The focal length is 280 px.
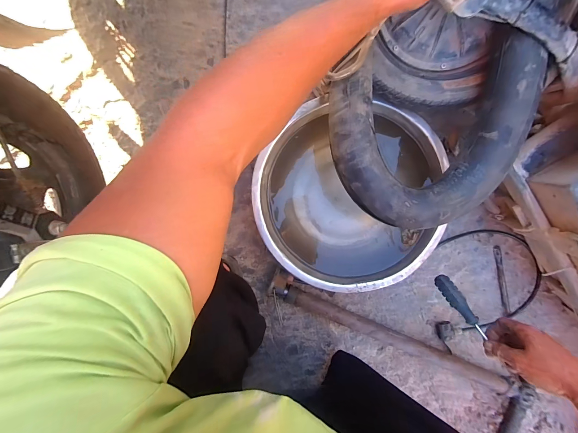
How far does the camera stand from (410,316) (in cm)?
63.3

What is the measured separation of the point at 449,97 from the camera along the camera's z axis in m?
0.430

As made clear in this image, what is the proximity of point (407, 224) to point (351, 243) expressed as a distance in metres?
0.201

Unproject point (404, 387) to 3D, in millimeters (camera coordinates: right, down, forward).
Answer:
(266, 396, 636)

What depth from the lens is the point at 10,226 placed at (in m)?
0.324

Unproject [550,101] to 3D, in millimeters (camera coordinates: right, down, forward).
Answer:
(429, -190, 452)

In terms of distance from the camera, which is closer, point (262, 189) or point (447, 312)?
point (262, 189)

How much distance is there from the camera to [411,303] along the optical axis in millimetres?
633

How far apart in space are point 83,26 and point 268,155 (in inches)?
19.66

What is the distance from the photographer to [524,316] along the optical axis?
2.070ft

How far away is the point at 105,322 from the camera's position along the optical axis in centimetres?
13.7

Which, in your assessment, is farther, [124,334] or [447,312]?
[447,312]

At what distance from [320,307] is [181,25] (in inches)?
27.20

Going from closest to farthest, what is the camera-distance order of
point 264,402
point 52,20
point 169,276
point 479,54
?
point 169,276 < point 264,402 < point 479,54 < point 52,20

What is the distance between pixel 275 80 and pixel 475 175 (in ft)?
1.071

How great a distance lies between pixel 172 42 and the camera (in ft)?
1.995

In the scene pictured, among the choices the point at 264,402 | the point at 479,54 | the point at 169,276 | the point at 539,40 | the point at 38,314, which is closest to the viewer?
the point at 38,314

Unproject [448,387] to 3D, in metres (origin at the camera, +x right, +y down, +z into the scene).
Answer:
(0.373, 0.400, 0.641)

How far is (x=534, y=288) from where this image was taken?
2.040ft

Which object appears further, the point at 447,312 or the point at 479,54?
the point at 447,312

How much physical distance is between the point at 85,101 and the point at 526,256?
3.400 ft

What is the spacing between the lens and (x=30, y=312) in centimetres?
13.0

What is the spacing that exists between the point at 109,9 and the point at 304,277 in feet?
2.292
